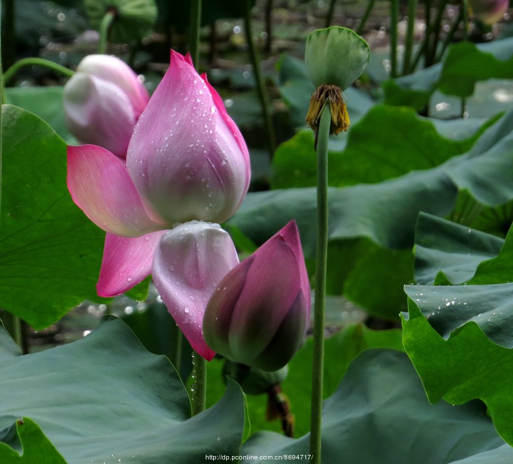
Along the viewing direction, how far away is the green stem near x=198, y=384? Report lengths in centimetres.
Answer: 91.2 centimetres
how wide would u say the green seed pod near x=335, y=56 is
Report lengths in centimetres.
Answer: 4.6 centimetres
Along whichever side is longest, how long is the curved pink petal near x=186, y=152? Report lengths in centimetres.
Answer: 12.2 centimetres
